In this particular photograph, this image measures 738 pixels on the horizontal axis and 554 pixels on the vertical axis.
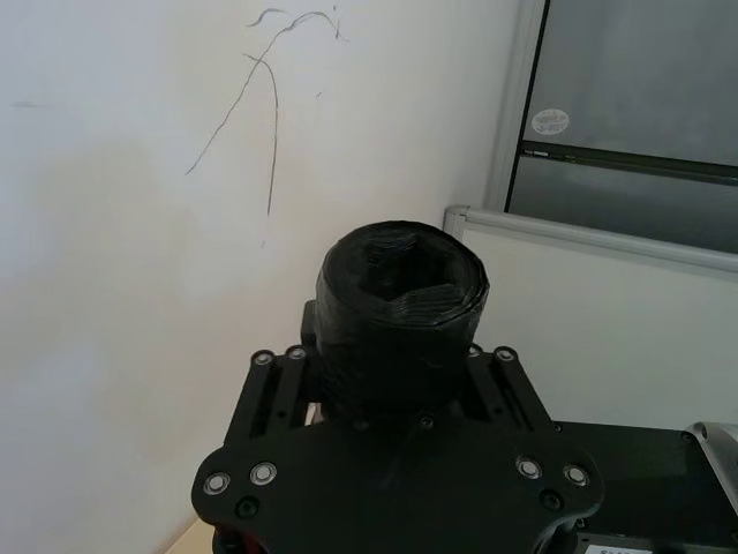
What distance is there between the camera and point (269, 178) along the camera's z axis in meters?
0.33

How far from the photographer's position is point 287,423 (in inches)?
5.09

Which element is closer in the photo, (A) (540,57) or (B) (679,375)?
(B) (679,375)

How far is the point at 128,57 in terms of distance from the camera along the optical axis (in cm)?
20.7

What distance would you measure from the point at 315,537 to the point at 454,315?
61mm

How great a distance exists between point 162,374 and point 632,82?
1.00 m

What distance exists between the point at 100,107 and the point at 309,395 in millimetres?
164

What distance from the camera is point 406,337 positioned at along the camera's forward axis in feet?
0.39

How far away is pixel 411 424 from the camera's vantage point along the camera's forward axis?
0.401ft

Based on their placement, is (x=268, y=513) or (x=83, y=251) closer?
(x=268, y=513)

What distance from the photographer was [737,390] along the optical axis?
707 millimetres

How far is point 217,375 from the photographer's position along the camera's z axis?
1.122 feet

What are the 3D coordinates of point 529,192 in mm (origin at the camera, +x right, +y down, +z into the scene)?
(369, -198, 1033)

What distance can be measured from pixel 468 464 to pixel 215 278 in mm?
240

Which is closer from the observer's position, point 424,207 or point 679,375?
point 424,207

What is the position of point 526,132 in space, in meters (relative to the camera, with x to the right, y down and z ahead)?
(0.345, -0.320, 0.985)

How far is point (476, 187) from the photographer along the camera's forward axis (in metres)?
0.93
